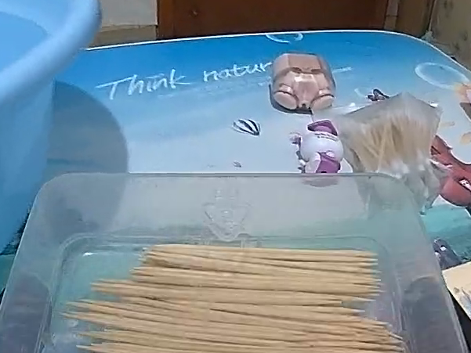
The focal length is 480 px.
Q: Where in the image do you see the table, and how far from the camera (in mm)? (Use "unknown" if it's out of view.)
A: column 150, row 103, 312 millimetres
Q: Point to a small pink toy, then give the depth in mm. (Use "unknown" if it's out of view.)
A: column 320, row 152, 246 millimetres
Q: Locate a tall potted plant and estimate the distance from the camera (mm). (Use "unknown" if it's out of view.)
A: unknown
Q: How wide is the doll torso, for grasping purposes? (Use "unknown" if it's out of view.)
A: 42 millimetres.
